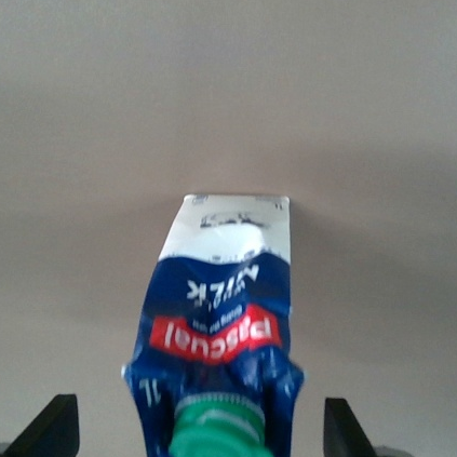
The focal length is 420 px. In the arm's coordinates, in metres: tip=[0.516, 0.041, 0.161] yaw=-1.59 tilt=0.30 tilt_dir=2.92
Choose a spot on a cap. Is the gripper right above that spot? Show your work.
Cap: at (220, 439)
Where the gripper would land: (205, 407)
Error right in the picture ≈ 0.009 m
Error up in the picture ≈ 0.019 m, ignoring height (the point only appears below the landing spot because of the viewpoint)
Picture right, in the arm's axes = (cos(yaw), sin(yaw)) = (cos(-1.59), sin(-1.59)) = (-0.019, -1.000)
Picture up, in the arm's axes = (-sin(yaw), cos(yaw)) = (1.000, -0.019)
Move = error right * picture right + error up * picture up = 0.009 * (-0.019, -1.000) + 0.019 * (1.000, -0.019) = (0.019, -0.009) m
New position = tip + move = (0.516, 0.041) + (0.019, -0.009) = (0.535, 0.032) m
Distance to move = sqrt(0.019^2 + (-0.009)^2) = 0.021 m
Lined up (within 0.02 m)? 0.021 >= 0.02, so no
